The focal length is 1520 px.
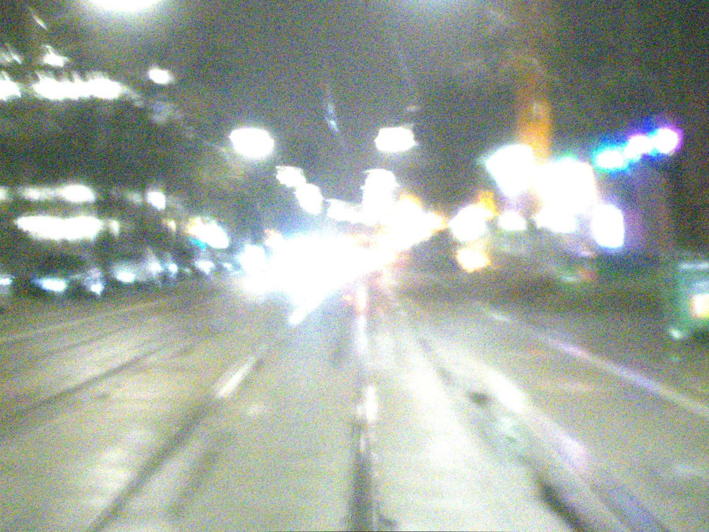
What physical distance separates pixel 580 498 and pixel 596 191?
35853mm

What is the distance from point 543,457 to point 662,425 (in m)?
2.32

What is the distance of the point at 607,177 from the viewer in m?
45.5

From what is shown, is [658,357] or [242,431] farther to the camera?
[658,357]

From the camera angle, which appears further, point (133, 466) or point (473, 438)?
point (473, 438)

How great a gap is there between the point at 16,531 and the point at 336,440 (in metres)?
4.32

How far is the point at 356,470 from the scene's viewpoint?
10771mm

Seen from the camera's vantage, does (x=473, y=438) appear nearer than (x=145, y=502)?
No

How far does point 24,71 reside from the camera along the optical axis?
138ft

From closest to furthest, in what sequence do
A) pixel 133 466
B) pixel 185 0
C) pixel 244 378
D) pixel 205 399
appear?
pixel 133 466 < pixel 205 399 < pixel 244 378 < pixel 185 0

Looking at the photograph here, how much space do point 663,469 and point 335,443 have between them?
272cm

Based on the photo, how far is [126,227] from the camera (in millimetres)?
55753

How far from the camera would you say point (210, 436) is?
12.6 meters

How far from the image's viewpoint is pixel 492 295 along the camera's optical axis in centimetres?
6533

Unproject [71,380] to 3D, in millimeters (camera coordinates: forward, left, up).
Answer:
(18645, 3462, -1391)

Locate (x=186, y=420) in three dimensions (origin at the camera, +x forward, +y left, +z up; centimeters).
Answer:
(1410, 155, -142)

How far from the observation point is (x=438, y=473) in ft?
34.7

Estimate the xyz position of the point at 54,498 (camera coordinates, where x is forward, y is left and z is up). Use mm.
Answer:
(9544, 1881, -1450)

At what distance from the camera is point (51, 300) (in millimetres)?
46835

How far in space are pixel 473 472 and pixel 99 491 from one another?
2.58 metres

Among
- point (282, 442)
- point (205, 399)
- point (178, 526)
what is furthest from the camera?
point (205, 399)

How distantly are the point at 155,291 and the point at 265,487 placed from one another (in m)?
51.7

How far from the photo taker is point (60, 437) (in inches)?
502
